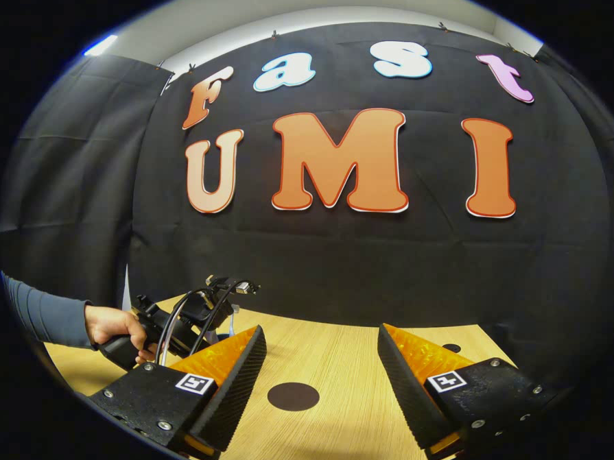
1. Which is the far one, the spot at pixel (179,295) or the desktop at pixel (343,365)? Answer in a sentence.
In terms of distance to the camera, between the spot at pixel (179,295) and the desktop at pixel (343,365) the larger belongs to the spot at pixel (179,295).
2. Depth to the coaster at pixel (293,395), please. Answer in a sentence.
In camera coordinates, the coaster at pixel (293,395) has a depth of 29.0 centimeters.
3. Checking: how far is the spot at pixel (210,265) from my camera right now? Answer in a sentence.
From the viewpoint of this photo, the spot at pixel (210,265) is 73.8 centimeters away.
